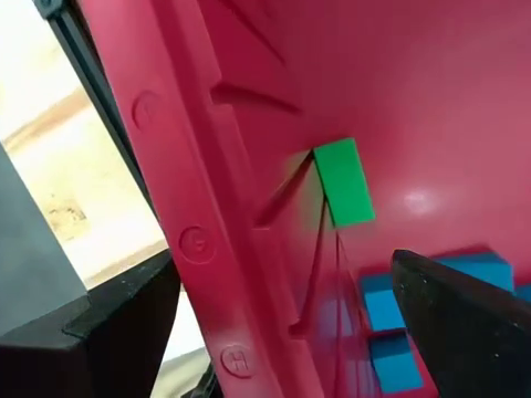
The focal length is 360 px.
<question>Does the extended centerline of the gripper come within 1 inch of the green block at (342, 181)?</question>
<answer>No.</answer>
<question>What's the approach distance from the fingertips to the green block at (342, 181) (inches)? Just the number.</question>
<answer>6.1</answer>
